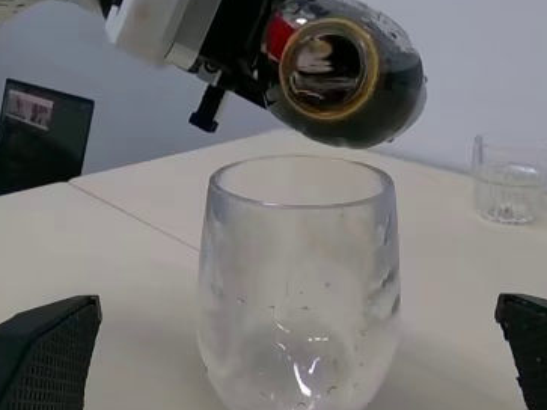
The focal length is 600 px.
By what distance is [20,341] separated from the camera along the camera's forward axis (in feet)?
0.236

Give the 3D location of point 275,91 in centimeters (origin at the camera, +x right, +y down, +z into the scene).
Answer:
(0.0, -4.1, 22.3)

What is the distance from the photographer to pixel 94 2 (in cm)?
26.0

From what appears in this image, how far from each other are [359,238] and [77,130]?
0.870m

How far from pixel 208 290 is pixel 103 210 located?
1.578 ft

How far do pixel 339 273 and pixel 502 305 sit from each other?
0.083 metres

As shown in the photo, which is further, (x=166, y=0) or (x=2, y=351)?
(x=166, y=0)

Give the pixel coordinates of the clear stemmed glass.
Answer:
(297, 300)

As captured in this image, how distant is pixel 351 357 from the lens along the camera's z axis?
19.3 cm

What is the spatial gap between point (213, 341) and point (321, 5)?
12.3cm

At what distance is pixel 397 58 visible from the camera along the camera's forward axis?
0.698 ft

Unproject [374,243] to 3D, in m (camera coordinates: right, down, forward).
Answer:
(0.032, 0.012, 0.190)

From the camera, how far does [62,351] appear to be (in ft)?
0.266

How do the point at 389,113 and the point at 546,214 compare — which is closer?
the point at 389,113

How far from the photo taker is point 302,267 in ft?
0.603

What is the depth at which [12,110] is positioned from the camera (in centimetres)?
104.0

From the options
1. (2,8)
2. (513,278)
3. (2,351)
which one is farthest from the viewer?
(513,278)

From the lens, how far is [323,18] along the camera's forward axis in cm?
20.8
